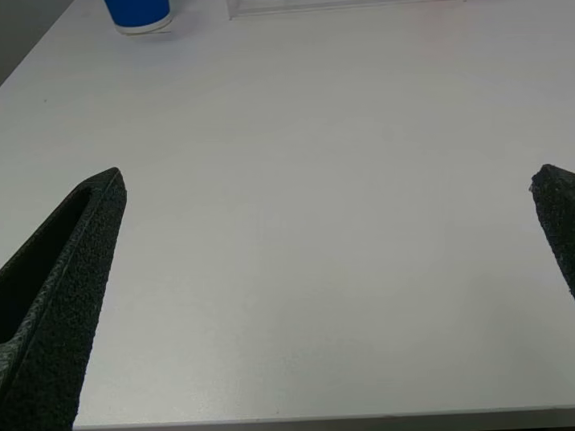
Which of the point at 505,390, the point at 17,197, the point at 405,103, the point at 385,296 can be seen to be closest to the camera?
the point at 505,390

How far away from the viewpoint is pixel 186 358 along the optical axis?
246mm

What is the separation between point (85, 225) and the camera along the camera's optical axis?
99 mm

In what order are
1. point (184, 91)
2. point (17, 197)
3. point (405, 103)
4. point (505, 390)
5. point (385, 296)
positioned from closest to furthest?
1. point (505, 390)
2. point (385, 296)
3. point (17, 197)
4. point (405, 103)
5. point (184, 91)

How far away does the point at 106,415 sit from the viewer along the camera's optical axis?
230 millimetres

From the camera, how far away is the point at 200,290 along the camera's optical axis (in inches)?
10.82

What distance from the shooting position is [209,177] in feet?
1.116

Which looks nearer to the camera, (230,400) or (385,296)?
(230,400)

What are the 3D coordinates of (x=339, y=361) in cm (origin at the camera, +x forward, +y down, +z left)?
(23.7, 6.6, -2.4)

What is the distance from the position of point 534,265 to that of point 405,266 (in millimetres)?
65

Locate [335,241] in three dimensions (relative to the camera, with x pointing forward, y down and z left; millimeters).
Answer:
(289, 15, -27)

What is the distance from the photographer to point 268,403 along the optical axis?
8.90 inches

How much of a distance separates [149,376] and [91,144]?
0.674 feet

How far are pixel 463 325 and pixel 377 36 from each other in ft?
1.007

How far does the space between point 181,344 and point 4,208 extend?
6.84 inches

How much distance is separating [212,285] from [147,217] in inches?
2.84

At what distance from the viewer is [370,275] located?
0.270 meters

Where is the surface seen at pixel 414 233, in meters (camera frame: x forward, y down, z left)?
(0.288, 0.010, -0.071)

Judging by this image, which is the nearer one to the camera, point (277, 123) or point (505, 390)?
point (505, 390)

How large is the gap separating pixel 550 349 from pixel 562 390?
0.065 ft

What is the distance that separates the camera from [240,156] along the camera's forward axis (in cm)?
35.3

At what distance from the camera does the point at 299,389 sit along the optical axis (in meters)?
0.230

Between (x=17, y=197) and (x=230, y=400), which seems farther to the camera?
(x=17, y=197)
